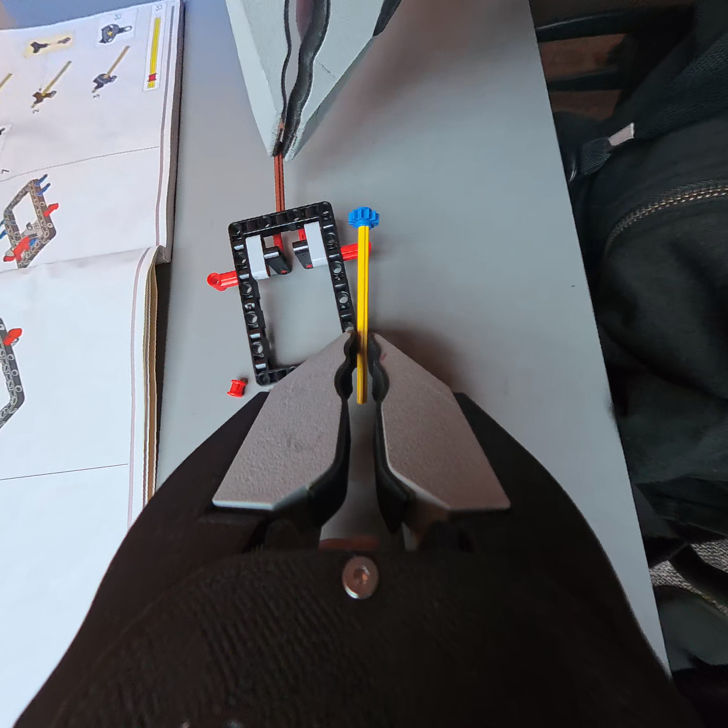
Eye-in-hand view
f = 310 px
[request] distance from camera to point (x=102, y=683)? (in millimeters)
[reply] It's about 40 mm away.
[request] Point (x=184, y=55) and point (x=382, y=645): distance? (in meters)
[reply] Approximately 0.389 m.
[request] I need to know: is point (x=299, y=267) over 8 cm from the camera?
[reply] Yes.
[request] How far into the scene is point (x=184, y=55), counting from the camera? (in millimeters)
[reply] It's 250 mm away.
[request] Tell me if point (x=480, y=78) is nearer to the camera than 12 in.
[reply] Yes.
